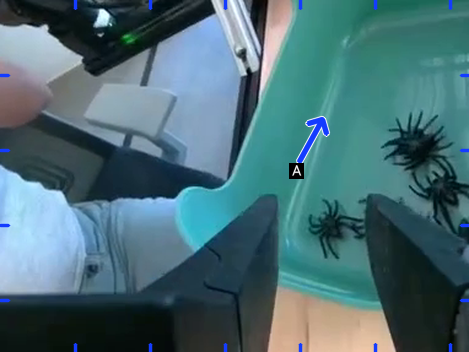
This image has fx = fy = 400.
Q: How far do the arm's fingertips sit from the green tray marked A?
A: 16.2 centimeters
